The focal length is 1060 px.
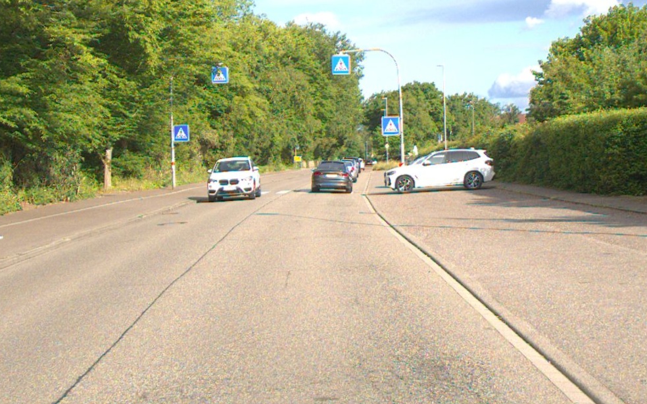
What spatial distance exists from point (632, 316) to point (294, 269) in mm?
5676

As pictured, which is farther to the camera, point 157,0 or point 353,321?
point 157,0

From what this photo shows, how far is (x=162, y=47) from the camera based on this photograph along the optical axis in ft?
163

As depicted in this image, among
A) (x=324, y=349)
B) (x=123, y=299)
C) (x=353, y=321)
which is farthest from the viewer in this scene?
(x=123, y=299)

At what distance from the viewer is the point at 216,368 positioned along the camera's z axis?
7641mm

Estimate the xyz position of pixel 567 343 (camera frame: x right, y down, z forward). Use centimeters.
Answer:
(190, 105, 833)

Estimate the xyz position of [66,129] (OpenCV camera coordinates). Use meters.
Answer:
(-8.62, -2.33, 35.48)

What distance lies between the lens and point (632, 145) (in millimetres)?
30484

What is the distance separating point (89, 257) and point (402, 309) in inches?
324

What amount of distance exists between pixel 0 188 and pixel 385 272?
2268cm

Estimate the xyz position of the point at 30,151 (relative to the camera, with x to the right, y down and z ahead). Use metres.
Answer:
(-10.33, -1.69, 37.31)

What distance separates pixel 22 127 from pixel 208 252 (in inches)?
768

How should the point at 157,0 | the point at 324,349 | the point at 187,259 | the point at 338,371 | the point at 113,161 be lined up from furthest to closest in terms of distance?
the point at 113,161 > the point at 157,0 > the point at 187,259 > the point at 324,349 > the point at 338,371

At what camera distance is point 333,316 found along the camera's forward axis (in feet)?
32.6

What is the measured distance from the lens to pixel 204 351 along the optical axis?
8200 millimetres

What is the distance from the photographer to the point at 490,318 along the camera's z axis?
9688 mm

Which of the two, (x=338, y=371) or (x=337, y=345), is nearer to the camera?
(x=338, y=371)

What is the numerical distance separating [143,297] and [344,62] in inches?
1423

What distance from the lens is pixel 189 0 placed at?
5038 centimetres

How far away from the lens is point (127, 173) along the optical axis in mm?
54064

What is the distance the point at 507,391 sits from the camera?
22.3 feet

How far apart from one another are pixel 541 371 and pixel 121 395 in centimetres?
286
